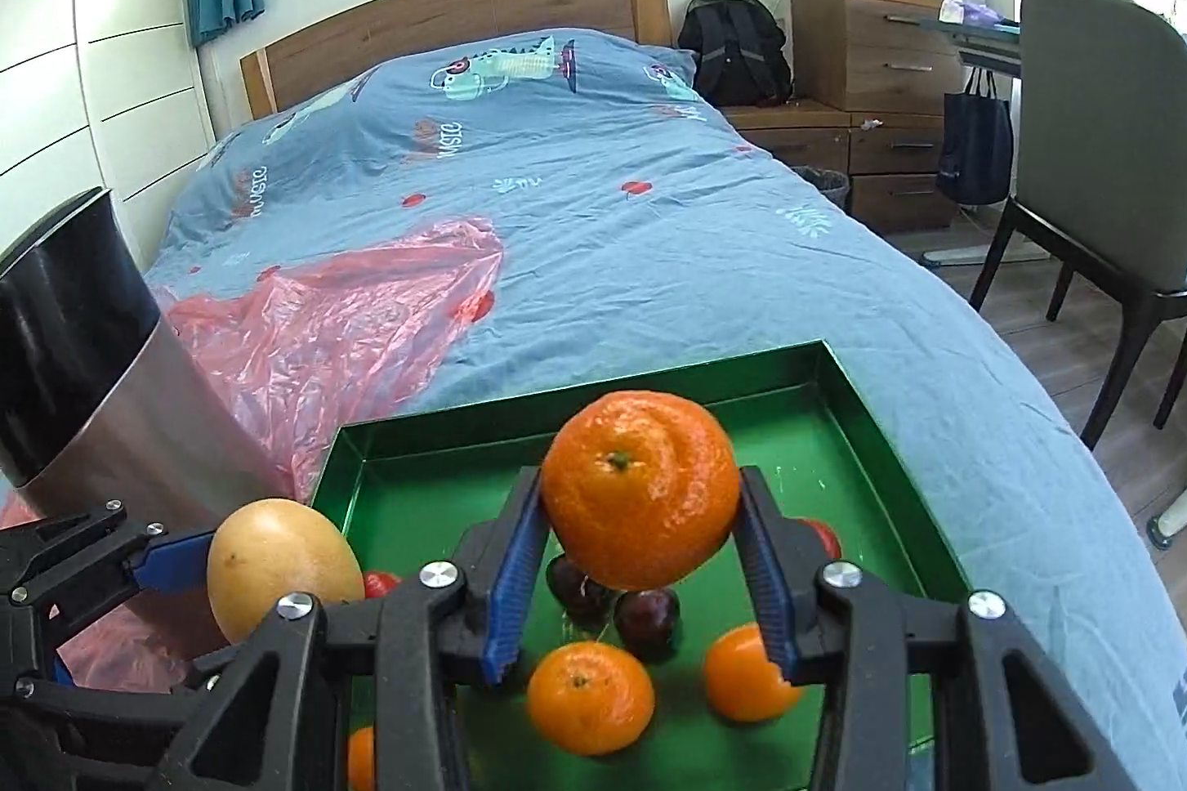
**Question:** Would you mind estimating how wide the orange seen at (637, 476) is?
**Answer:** About 1.6 inches.

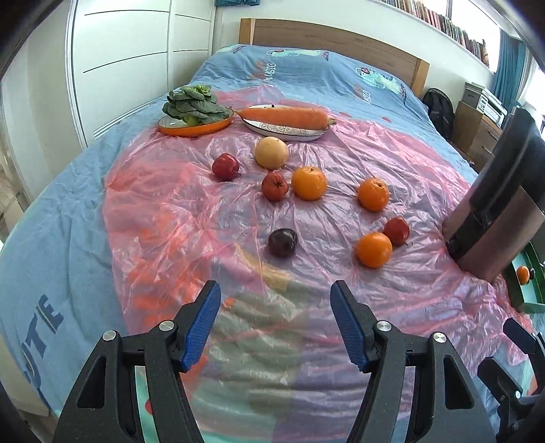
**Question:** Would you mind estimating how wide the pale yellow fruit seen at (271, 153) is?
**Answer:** About 2.0 inches.

